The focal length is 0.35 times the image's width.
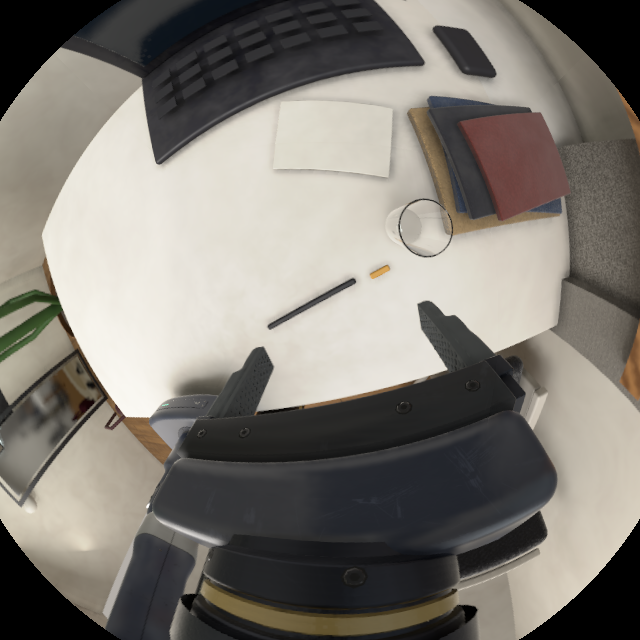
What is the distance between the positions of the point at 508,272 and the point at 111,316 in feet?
3.17

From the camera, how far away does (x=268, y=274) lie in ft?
1.23

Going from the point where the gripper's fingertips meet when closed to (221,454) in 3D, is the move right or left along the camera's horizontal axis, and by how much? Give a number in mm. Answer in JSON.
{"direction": "left", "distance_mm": 46}

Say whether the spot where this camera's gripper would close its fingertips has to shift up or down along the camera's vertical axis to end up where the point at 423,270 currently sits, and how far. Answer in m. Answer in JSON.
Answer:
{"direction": "up", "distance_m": 0.095}

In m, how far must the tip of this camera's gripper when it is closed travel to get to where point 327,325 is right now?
0.25

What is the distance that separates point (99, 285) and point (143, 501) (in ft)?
11.87

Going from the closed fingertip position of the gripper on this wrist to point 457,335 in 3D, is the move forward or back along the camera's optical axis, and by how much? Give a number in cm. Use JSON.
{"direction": "back", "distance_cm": 6.3}

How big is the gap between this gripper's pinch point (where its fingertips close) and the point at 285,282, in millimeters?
246

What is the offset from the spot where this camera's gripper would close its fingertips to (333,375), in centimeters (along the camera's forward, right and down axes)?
(29.2, 1.3, 9.9)

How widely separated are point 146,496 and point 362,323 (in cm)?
397.3

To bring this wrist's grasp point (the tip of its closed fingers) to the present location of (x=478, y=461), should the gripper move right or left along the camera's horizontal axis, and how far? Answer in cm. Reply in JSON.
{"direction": "right", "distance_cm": 1.8}

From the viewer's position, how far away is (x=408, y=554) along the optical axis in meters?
0.02

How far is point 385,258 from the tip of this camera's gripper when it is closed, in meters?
0.24

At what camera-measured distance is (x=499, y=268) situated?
1.066 ft

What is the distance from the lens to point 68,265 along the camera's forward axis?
0.40 metres

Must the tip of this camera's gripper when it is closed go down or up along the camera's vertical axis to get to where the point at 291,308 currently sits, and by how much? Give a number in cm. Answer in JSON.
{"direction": "up", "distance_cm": 3.3}

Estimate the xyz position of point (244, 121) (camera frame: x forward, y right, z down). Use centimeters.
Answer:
(26.4, -12.7, -33.4)

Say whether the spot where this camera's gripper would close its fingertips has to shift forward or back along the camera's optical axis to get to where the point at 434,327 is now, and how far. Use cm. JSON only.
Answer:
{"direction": "back", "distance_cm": 4.5}

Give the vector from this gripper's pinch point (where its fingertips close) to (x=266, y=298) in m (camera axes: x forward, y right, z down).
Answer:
(0.237, -0.109, -0.050)

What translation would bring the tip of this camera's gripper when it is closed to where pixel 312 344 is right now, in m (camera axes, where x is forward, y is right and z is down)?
(0.267, -0.028, 0.033)
